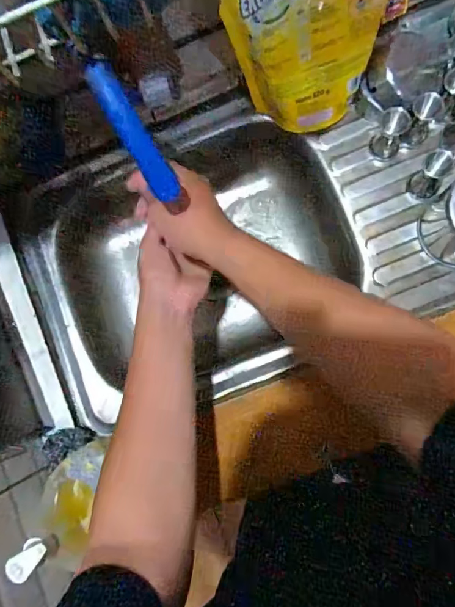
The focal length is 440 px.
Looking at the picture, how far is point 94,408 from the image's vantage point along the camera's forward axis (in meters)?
0.594

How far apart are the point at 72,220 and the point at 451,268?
54.7cm

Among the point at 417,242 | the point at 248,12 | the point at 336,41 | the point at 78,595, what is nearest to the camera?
the point at 78,595

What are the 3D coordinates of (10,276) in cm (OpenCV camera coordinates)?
(-30.7, -3.8, 61.6)

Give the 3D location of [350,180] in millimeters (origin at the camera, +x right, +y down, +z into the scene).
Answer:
(170, -171, 601)

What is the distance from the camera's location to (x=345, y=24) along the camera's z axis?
0.479 metres

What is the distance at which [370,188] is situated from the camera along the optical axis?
23.43 inches

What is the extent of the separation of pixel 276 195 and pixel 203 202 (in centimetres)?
32.2

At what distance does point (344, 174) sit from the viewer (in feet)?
1.973

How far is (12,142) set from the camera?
567 mm

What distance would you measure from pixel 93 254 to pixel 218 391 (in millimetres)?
313

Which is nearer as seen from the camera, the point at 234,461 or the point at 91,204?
the point at 234,461

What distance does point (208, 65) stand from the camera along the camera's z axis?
0.592 meters

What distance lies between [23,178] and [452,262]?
23.06 inches

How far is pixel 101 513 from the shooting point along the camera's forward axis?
369mm

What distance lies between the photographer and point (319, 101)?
554 millimetres

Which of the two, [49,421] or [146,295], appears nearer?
[146,295]

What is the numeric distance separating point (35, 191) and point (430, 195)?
1.777 ft

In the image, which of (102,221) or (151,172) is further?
(102,221)

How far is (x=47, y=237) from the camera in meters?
0.640

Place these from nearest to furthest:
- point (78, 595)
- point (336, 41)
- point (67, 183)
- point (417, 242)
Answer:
point (78, 595) → point (336, 41) → point (417, 242) → point (67, 183)

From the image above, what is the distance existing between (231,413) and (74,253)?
352mm

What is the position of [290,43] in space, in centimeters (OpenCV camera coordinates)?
(7.0, -29.1, 47.8)
